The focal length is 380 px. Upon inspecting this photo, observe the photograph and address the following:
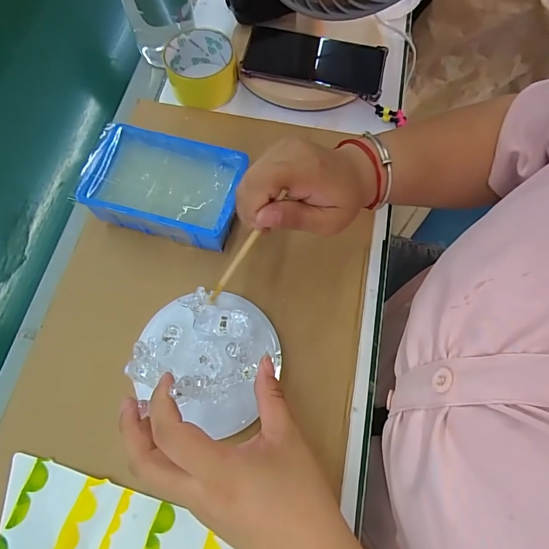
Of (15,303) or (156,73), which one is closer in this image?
(15,303)

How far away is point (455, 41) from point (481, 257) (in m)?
0.786

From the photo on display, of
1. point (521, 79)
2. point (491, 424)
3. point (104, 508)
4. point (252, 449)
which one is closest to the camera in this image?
point (491, 424)

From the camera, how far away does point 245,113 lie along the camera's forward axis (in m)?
0.464

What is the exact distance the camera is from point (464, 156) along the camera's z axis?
33.2 centimetres

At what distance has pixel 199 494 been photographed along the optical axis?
21.1 centimetres

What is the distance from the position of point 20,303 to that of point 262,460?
309mm

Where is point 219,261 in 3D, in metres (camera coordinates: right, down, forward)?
(-0.056, -0.013, 0.391)

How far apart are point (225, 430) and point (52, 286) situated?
0.223 m

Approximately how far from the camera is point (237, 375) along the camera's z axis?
32.4 centimetres

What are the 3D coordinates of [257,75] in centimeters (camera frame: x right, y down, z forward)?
(-2.0, -23.3, 44.8)

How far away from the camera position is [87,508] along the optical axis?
30.5cm

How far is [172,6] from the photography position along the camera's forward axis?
0.447m

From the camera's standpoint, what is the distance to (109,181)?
36.4 cm

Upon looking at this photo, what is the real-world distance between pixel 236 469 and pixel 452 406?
0.126m

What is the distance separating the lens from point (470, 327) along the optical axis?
0.224 m

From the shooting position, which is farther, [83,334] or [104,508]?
[83,334]

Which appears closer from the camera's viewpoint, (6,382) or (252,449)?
(252,449)

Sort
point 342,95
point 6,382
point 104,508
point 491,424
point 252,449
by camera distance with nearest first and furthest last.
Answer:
point 491,424, point 252,449, point 104,508, point 6,382, point 342,95

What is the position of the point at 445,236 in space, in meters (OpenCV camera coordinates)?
(0.249, -0.055, 0.555)

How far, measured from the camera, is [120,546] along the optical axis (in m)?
0.298

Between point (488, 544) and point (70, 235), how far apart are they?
41.2 centimetres

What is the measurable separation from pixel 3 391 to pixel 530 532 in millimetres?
403
